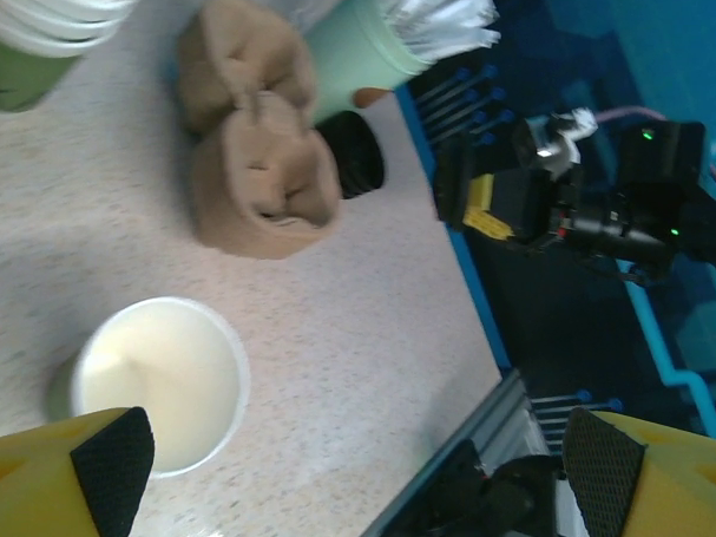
Please compare the surface at x=89, y=288 and the surface at x=426, y=216 and say which is nearer to the camera. Answer in a sentence.
Answer:
I'd say the surface at x=89, y=288.
Please compare the surface at x=109, y=505 and the surface at x=262, y=451 and say which is nearer to the camera. Answer in a sentence.
Answer:
I'd say the surface at x=109, y=505.
Is the surface at x=452, y=116 nearer than 71 in to the camera or not? Answer yes or no.
Answer:
yes
How far away does the surface at x=477, y=259 sit from the point where this was shot? Roughly is fine. Answer in a sentence.
Answer:
Its depth is about 30 in.
Straight-line distance, the surface at x=426, y=216 to the surface at x=452, y=116? Roughly is fine. Tell me briefly.
Answer:
approx 7 in
How far does the surface at x=539, y=293 lie from the point of view of this shot? Roughly is fine. Tell me briefly.
Answer:
28 in.
